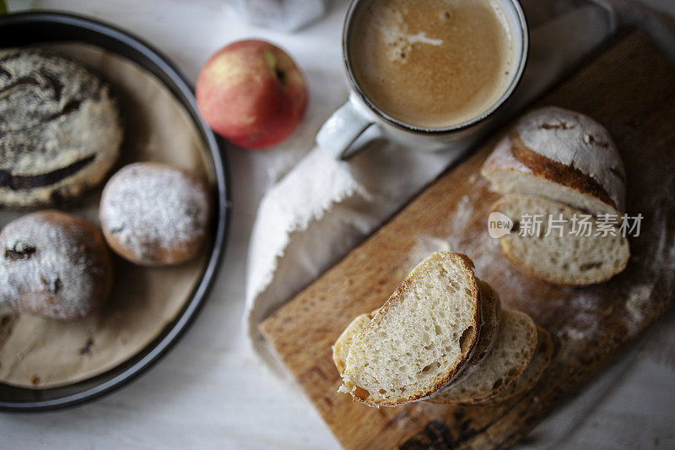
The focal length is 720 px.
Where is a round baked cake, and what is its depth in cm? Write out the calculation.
Location: (155, 214)
Edge pixels: (100, 203), (207, 225)
Size in pixels = √((207 - 100)² + (225 - 203)²) = 109 px
True size ≈ 7.2 cm
Depth = focal length · true size / size in pixels = 720 · 7.2 / 109 = 47.6 cm
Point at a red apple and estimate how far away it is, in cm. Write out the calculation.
Location: (251, 94)
Edge pixels: (204, 64), (299, 122)
Size in pixels = √((299 - 204)² + (122 - 64)²) = 111 px
True size ≈ 7.2 cm
Depth = focal length · true size / size in pixels = 720 · 7.2 / 111 = 46.7 cm
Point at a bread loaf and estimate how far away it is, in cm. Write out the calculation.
Location: (560, 162)
Edge pixels: (496, 145), (624, 177)
Size in pixels = √((624 - 496)² + (177 - 145)²) = 132 px
True size ≈ 8.0 cm
Depth = focal length · true size / size in pixels = 720 · 8.0 / 132 = 43.6 cm
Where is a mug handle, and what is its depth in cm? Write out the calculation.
Location: (342, 131)
Edge pixels: (327, 153), (358, 110)
Size in pixels = √((358 - 327)² + (153 - 110)²) = 53 px
True size ≈ 3.2 cm
Depth = focal length · true size / size in pixels = 720 · 3.2 / 53 = 43.5 cm
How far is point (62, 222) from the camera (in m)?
0.47
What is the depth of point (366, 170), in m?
0.49
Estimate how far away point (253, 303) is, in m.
0.49
